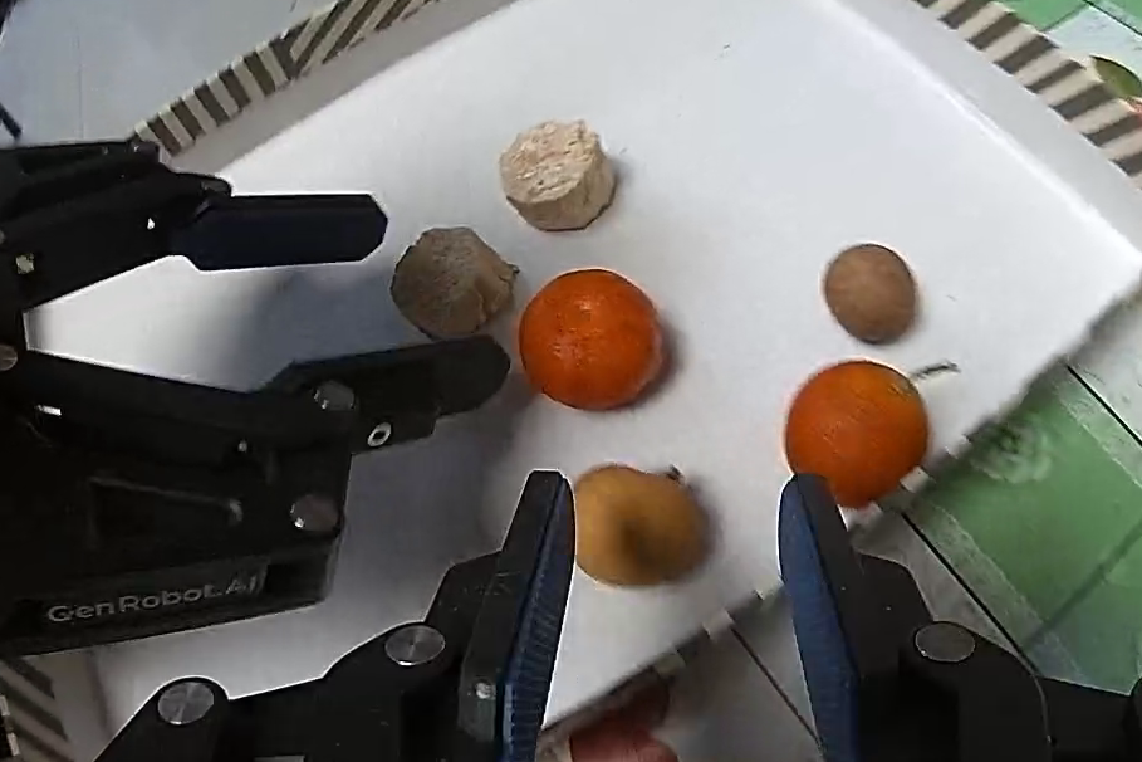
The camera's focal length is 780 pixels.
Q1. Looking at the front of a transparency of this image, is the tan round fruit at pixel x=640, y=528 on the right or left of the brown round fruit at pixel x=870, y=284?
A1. Left.

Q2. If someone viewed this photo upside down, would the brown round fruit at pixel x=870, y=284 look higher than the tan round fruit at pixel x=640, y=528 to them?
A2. No.

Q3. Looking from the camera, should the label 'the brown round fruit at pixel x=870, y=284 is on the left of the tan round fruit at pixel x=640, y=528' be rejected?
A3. Yes.

